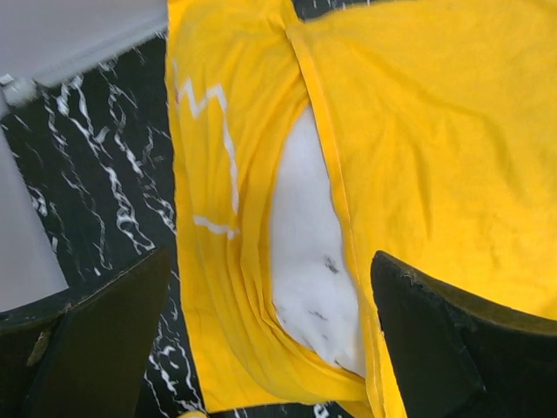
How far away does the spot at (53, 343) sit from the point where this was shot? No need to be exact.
7 centimeters
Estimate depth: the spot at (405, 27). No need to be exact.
26 centimeters
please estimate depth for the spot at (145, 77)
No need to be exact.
41 centimeters
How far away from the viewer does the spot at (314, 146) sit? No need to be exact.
24 centimeters
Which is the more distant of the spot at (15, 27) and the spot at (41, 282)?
the spot at (41, 282)
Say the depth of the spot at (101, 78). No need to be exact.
41 centimeters
